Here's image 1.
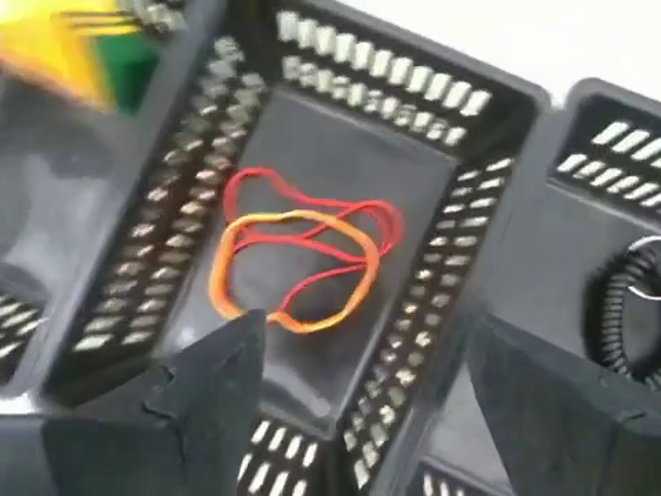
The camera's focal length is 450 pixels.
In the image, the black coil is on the right.
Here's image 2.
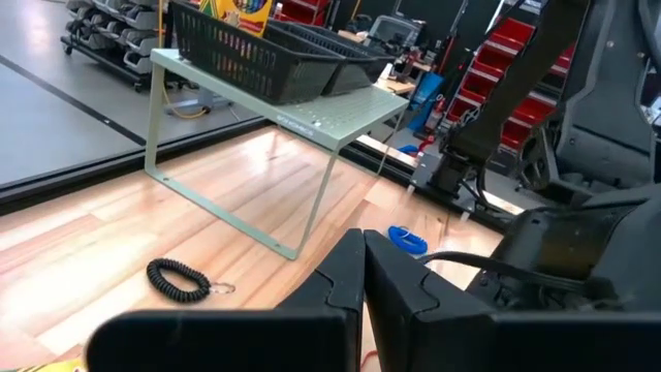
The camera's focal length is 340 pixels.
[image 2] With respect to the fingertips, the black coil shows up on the left side of the frame.
